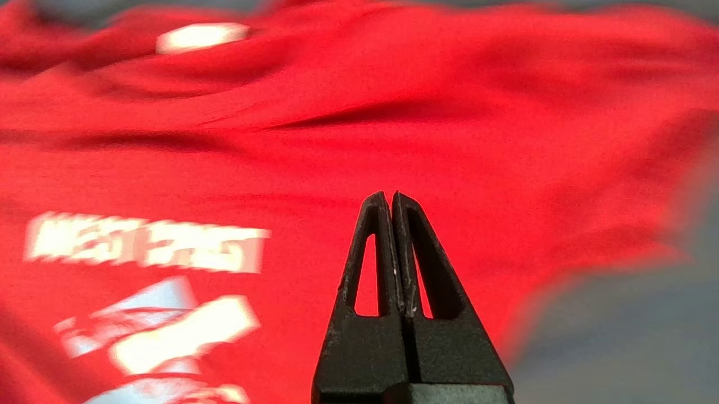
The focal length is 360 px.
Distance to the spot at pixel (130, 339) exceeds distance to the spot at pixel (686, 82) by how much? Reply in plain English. The extra depth of the spot at pixel (130, 339) over the spot at pixel (686, 82) is 3.1 cm.
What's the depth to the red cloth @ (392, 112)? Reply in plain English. The camera is separated from the red cloth @ (392, 112) by 20.1 cm.
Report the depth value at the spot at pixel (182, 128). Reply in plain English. The range from the camera to the spot at pixel (182, 128) is 21.0 cm.
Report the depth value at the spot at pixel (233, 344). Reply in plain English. Relative to the camera, the spot at pixel (233, 344) sits at a depth of 21.6 cm.
